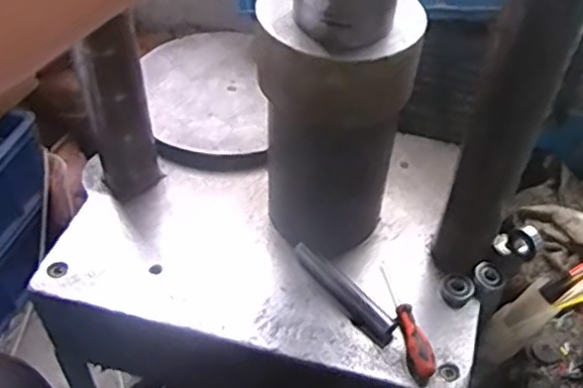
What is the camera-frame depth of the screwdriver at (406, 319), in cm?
66.6
